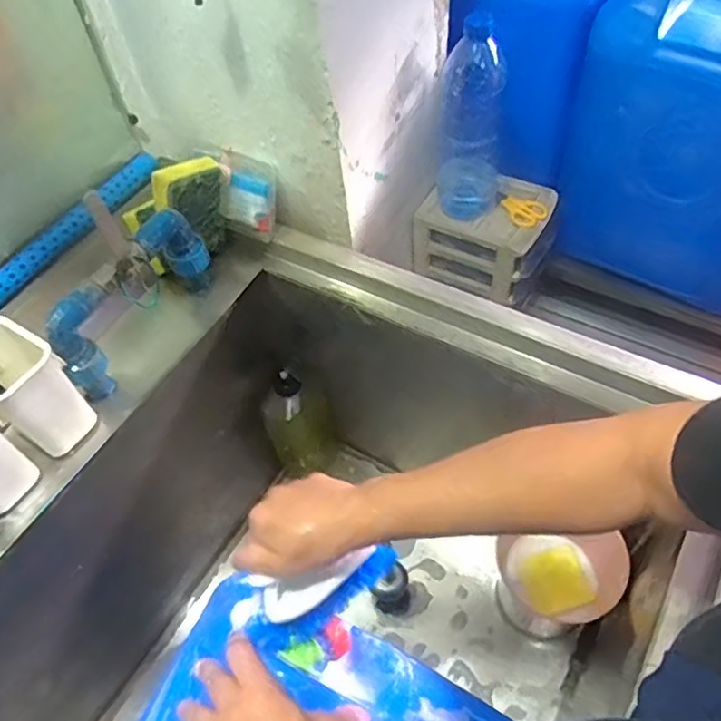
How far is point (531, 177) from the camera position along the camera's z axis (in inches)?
35.43

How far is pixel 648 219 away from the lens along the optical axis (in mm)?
888

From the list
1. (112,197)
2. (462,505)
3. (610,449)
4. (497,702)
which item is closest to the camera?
(610,449)

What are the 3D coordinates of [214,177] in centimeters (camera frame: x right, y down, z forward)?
(-16.0, -20.1, 69.1)

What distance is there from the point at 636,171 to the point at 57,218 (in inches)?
29.01

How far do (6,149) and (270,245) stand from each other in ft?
0.909

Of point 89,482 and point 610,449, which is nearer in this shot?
point 610,449

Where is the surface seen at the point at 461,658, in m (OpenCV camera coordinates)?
(0.140, 0.415, 0.841)

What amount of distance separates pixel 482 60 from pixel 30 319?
1.926ft

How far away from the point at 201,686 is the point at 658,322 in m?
0.877

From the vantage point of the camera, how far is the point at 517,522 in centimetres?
42.6

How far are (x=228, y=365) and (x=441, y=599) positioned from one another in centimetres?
46.2

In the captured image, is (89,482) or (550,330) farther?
(89,482)

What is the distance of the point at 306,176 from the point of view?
0.704 meters

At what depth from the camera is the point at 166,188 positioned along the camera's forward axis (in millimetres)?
667

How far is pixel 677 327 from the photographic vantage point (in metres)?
1.007

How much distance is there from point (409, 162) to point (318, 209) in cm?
16.3

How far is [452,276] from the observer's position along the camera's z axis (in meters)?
0.942

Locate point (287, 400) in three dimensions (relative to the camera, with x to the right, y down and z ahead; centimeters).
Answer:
(-9.9, 5.5, 84.9)

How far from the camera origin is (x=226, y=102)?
679mm

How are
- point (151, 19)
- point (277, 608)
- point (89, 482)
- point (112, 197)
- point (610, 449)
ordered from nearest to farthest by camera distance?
point (610, 449) → point (277, 608) → point (151, 19) → point (112, 197) → point (89, 482)

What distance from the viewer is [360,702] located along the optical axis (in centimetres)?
51.9
